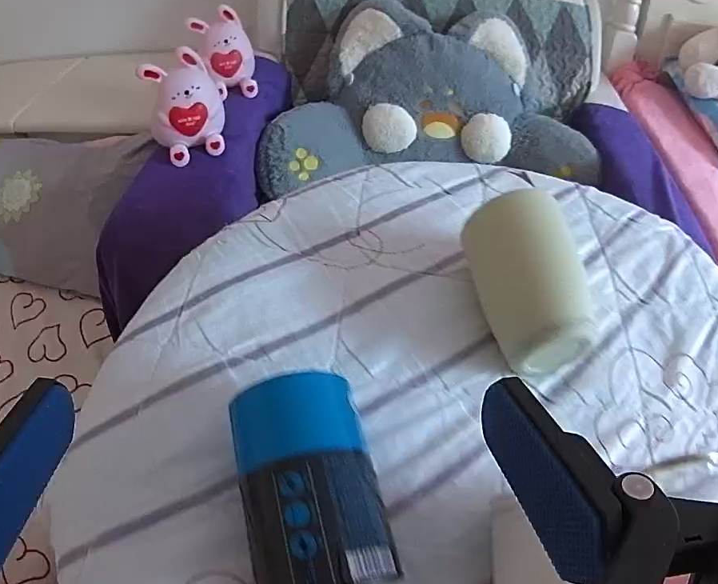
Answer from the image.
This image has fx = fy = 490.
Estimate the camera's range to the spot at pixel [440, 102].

85 cm

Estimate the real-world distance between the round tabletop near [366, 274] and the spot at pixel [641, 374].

22 cm

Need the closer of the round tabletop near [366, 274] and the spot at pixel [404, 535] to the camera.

the spot at pixel [404, 535]

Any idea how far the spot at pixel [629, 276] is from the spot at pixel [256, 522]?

35 cm

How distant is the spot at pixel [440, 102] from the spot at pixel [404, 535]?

78 cm

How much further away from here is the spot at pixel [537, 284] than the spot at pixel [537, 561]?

10 cm

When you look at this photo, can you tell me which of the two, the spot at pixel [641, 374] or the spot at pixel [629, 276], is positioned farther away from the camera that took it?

the spot at pixel [629, 276]

